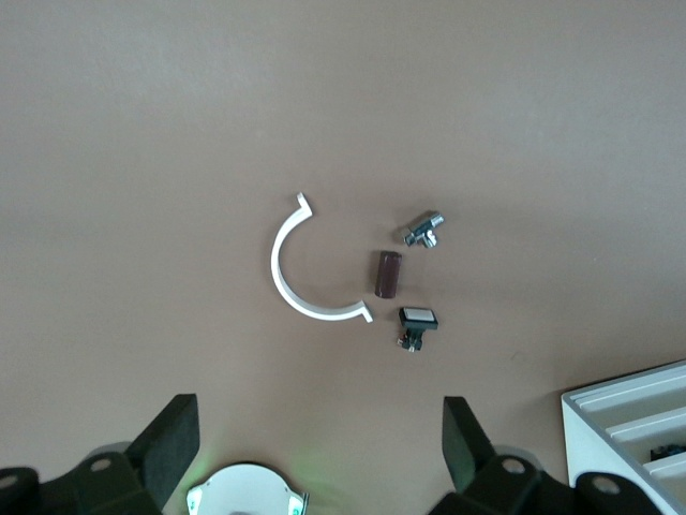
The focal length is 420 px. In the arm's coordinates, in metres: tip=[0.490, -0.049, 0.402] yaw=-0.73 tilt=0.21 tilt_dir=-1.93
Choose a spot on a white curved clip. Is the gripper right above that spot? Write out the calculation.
White curved clip: at (325, 313)
Going straight down, the gripper lands at: (315, 224)
Gap right in the image ≈ 0.009 m
Gap up in the image ≈ -0.124 m
Image right, in the arm's axes = (cos(yaw), sin(yaw)) = (cos(-0.73), sin(-0.73)) = (0.745, -0.667)
Image up, in the arm's axes = (-sin(yaw), cos(yaw)) = (0.667, 0.745)
Move = gap right × image right + gap up × image up = 0.009 × (0.745, -0.667) + (-0.124) × (0.667, 0.745) = (-0.076, -0.098) m
New position = tip + move = (0.490, -0.049) + (-0.076, -0.098) = (0.414, -0.147) m
Length of the move = √((-0.076)² + (-0.098)²) = 0.124 m
Lined up (within 0.02 m)? 0.124 ≥ 0.02, so no
